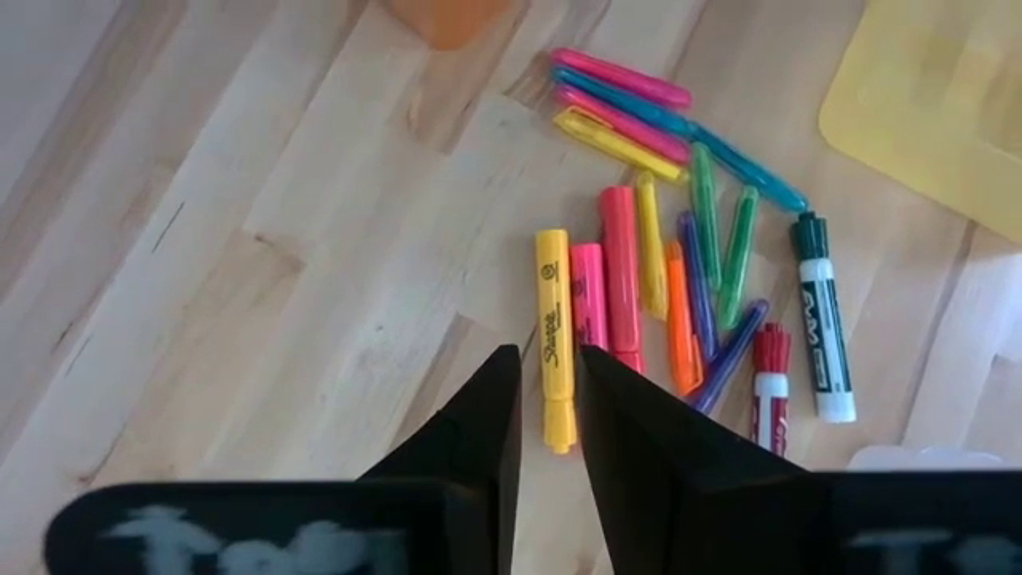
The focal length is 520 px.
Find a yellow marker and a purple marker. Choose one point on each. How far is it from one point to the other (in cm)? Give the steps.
Yellow marker: pixel (551, 238), depth ≈ 28.6 cm
Purple marker: pixel (700, 305), depth ≈ 29.7 cm
Gap in the image plane ≈ 9.4 cm
Depth gap = 29.7 − 28.6 = 1.1 cm
Distance = √(gap in the image plane² + depth gap²) = √(9.4² + 1.1²) = 9.5 cm
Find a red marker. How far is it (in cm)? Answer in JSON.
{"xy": [772, 344], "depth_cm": 29.4}
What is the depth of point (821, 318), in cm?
29.8
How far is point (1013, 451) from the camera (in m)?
0.309
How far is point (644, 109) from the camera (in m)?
0.308
